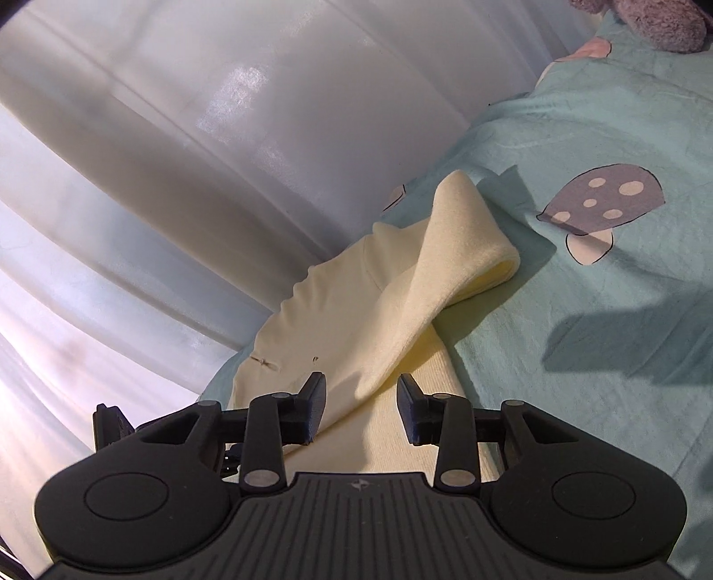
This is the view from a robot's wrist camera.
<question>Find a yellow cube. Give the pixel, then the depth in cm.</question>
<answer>yellow cube not found</answer>
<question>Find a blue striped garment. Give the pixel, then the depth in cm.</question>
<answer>not in view</answer>
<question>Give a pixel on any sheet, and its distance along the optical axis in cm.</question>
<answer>(579, 312), 16 centimetres</answer>
